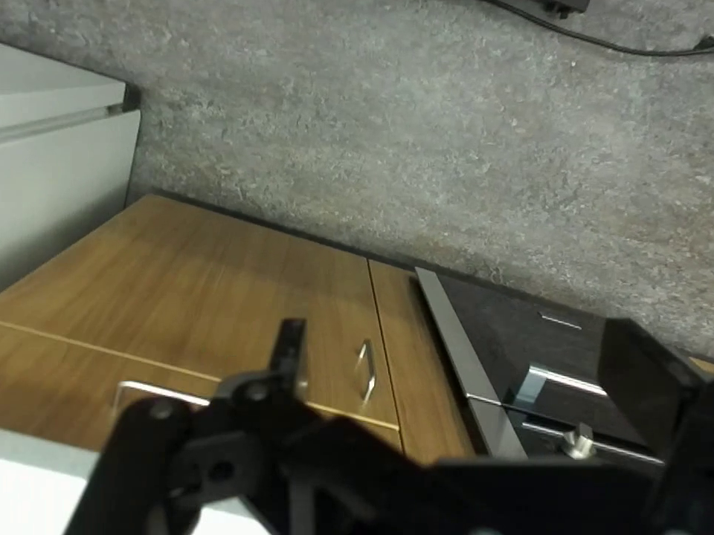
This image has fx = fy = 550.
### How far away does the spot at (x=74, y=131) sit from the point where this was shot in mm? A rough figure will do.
833 millimetres

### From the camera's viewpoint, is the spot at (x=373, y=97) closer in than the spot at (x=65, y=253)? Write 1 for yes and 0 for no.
0

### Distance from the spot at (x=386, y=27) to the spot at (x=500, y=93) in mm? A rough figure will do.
275 millimetres

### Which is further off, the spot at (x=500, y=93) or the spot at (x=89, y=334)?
the spot at (x=500, y=93)

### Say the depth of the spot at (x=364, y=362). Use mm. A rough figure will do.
717 millimetres

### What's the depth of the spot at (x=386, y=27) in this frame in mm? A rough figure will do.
1102 millimetres

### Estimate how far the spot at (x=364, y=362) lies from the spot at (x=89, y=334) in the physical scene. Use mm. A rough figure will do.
331 millimetres

